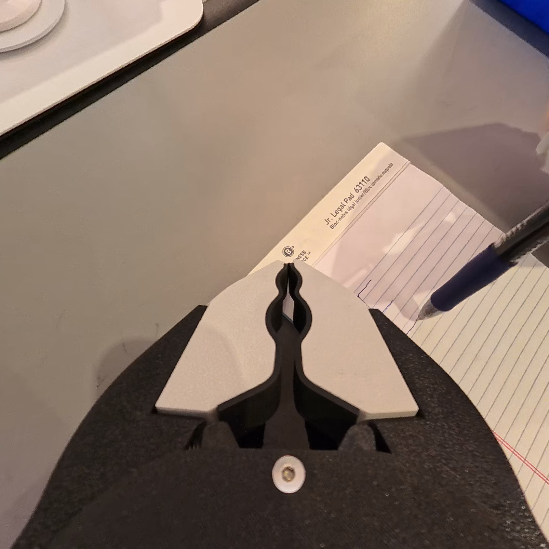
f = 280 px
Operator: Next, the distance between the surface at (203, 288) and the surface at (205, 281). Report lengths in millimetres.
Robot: That's roughly 4 mm.
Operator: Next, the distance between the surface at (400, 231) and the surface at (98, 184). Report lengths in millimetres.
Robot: That's roughly 175 mm.
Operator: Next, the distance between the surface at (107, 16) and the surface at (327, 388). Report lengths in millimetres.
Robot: That's roughly 265 mm.
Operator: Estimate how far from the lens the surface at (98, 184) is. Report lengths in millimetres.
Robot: The surface at (98, 184) sits about 161 mm away.
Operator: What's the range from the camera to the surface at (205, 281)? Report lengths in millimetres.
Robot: Roughly 147 mm.
